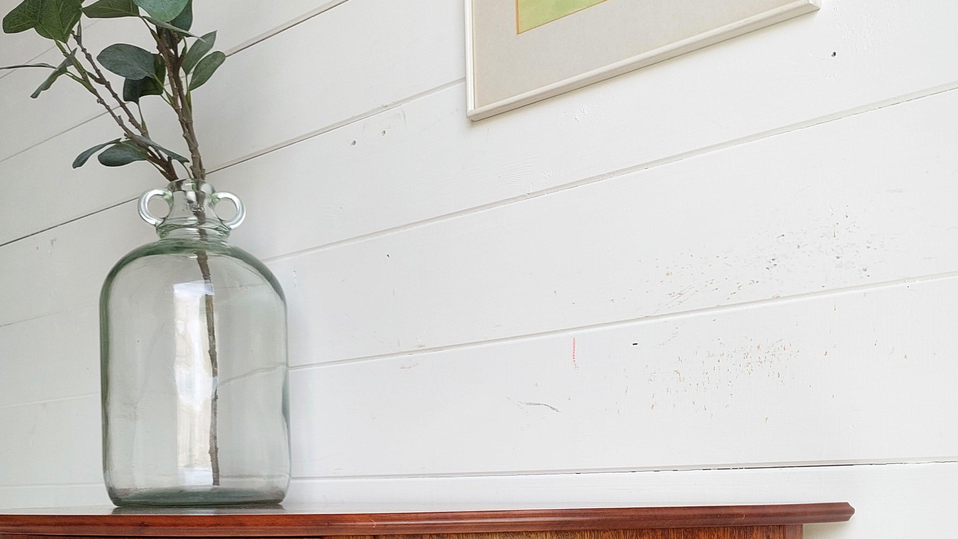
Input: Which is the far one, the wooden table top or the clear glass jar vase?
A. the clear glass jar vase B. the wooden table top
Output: A
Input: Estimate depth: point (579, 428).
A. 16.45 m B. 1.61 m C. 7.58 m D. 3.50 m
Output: B
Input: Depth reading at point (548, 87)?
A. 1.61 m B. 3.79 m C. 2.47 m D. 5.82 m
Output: A
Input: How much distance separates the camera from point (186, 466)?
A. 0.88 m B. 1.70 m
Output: B
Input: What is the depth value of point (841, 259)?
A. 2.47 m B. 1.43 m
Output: B
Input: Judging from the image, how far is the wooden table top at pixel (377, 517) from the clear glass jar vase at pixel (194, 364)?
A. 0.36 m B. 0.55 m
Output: B
